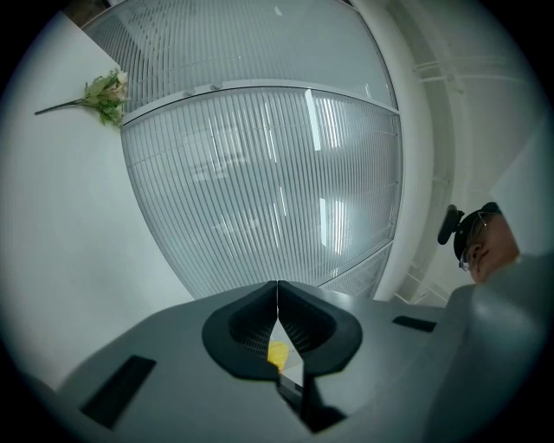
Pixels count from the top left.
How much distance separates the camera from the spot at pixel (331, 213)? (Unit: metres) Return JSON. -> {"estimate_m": 0.624}
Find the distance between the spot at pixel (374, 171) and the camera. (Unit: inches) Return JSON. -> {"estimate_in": 25.3}
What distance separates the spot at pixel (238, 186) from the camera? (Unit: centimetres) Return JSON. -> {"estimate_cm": 44.7}
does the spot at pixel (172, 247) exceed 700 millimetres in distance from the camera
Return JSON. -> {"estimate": false}
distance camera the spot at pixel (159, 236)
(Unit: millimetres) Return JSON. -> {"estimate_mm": 399}
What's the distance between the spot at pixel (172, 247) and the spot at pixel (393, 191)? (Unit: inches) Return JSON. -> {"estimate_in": 53.6}
